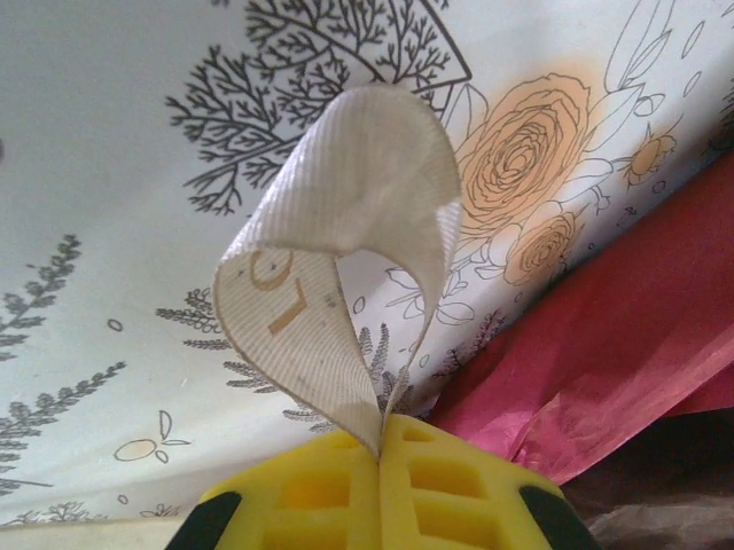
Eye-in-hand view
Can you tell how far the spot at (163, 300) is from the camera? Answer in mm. roughly 73 mm
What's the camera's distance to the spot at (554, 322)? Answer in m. roughly 0.132 m
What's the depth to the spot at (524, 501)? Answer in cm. roughly 6.0 cm
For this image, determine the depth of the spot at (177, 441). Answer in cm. roughly 10.3 cm
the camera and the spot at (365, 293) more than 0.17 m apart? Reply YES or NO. NO
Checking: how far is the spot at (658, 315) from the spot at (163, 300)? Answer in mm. roughly 115 mm
